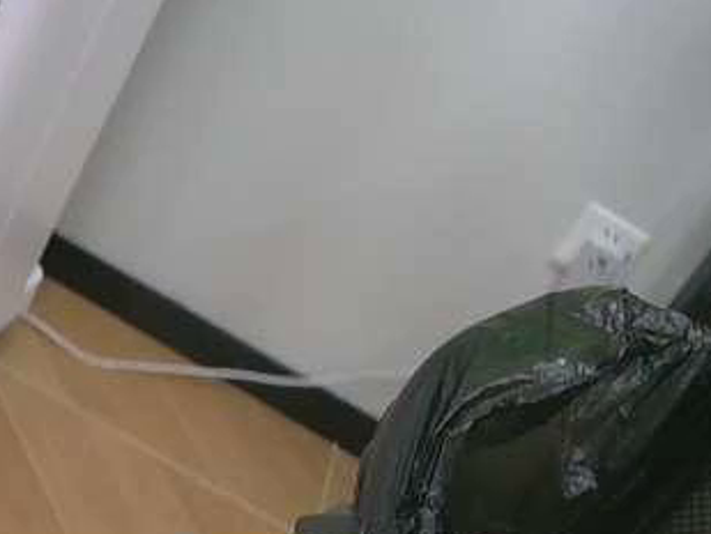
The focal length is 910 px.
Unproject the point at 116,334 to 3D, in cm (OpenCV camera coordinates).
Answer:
(-29.8, 8.5, 111.8)

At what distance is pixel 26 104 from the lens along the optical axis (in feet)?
1.975

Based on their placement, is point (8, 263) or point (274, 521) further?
point (274, 521)

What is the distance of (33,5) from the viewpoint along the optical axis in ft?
1.832

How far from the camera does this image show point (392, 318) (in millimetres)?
1127

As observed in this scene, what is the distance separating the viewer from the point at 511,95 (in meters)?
1.044

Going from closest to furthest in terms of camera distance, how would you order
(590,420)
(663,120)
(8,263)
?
1. (590,420)
2. (8,263)
3. (663,120)

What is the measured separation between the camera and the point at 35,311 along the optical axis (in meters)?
1.064

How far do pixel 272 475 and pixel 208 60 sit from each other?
48.5 cm

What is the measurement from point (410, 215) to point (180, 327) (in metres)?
0.325

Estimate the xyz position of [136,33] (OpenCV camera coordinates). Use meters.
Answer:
(-0.188, -0.200, 0.786)

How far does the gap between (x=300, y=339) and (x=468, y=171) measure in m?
0.294

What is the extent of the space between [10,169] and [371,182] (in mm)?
515

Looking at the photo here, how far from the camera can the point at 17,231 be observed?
75.2 cm

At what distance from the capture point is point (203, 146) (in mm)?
1090

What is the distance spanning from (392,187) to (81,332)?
409mm

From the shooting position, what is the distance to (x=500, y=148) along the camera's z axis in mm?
1061

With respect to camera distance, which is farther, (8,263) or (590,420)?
(8,263)

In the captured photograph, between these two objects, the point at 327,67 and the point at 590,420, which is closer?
the point at 590,420

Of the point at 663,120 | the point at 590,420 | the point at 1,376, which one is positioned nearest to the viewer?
the point at 590,420

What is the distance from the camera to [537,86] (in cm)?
104.0

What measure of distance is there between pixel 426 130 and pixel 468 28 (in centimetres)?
11.9

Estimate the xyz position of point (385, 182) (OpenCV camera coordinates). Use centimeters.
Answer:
(3.4, -9.8, 108.3)
